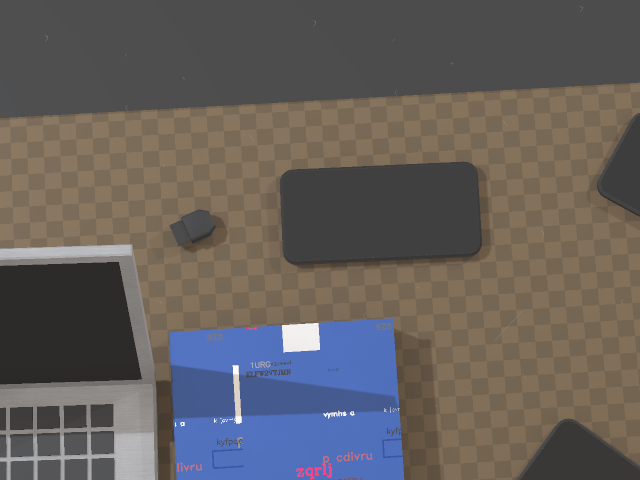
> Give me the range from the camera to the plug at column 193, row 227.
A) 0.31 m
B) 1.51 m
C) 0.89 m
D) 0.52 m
B
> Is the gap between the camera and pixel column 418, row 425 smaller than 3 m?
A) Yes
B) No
A
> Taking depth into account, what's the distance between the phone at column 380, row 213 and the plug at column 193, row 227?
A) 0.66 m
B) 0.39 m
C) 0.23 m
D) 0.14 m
D
